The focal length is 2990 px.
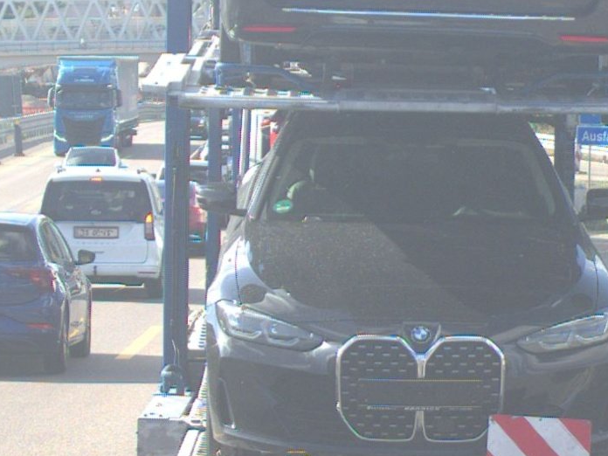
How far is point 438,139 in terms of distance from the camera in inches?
559

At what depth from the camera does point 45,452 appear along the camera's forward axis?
1866cm

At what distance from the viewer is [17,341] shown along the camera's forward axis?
85.4 feet

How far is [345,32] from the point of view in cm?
1279

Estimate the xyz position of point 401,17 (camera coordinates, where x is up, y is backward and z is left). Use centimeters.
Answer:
(90, -1290, -42)

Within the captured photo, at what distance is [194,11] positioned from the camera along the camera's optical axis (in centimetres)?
1571

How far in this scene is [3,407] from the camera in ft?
74.4

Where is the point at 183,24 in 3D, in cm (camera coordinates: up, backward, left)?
(105, -1572, 63)

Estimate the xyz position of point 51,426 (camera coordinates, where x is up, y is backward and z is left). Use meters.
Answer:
(-1.38, -20.94, 1.76)

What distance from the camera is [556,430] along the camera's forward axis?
12.2 metres

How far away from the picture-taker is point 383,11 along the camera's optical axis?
12869mm

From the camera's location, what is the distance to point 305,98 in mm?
13412
